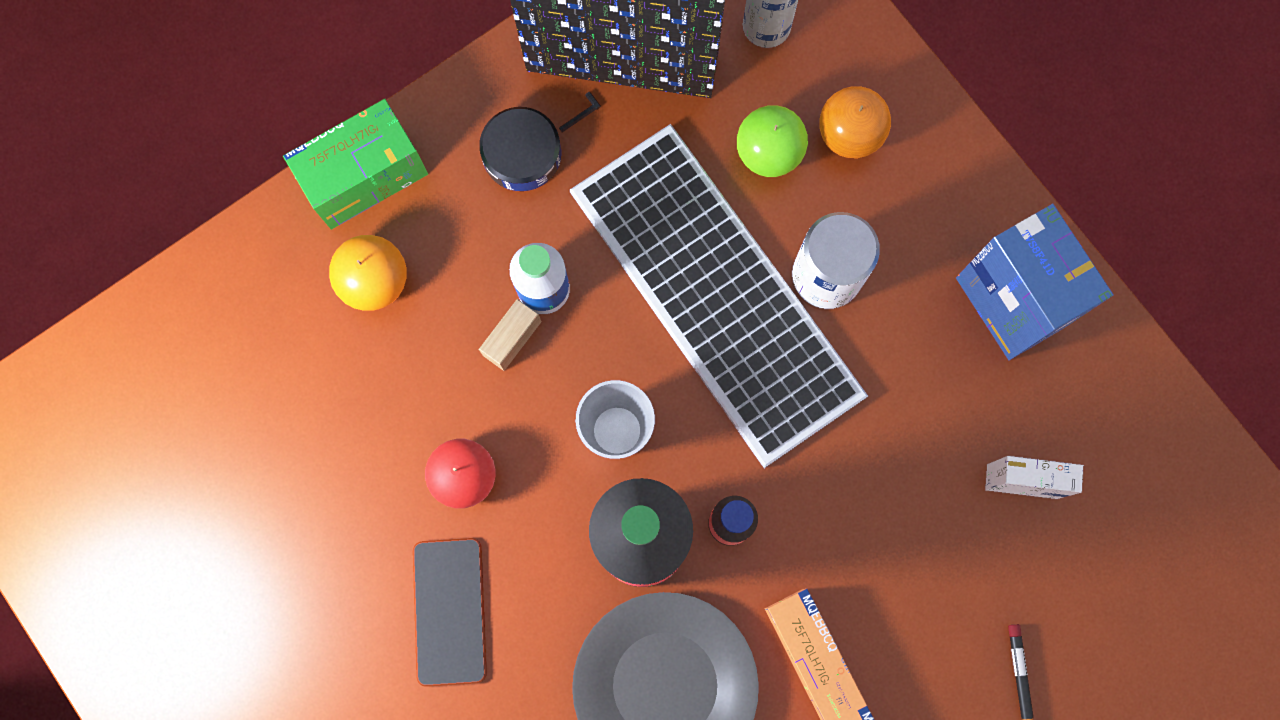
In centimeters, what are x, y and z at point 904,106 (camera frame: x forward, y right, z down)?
(140.5, 28.7, -27.5)

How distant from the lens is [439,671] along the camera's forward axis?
50.76 inches

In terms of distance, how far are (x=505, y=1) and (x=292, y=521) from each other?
4.285 ft

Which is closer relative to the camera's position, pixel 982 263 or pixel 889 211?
pixel 982 263

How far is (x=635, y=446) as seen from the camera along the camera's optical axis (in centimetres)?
130.6

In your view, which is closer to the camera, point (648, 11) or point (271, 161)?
point (648, 11)

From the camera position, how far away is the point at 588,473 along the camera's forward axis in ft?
4.374

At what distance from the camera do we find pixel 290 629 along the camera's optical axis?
1.306 metres

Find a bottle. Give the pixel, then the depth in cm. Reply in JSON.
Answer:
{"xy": [641, 531], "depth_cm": 101.3}

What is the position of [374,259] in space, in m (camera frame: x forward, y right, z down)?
(1.304, -0.267, -0.101)

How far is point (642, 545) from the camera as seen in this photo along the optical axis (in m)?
1.030

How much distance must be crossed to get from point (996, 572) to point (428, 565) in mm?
574

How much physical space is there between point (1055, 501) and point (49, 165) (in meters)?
1.823

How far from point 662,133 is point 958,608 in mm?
580

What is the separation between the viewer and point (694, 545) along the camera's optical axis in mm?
1319

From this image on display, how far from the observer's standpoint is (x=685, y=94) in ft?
4.619

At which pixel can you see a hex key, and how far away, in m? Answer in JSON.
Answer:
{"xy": [583, 113], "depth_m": 1.399}

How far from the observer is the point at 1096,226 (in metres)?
2.257

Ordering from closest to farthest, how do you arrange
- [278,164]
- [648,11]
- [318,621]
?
[648,11], [318,621], [278,164]
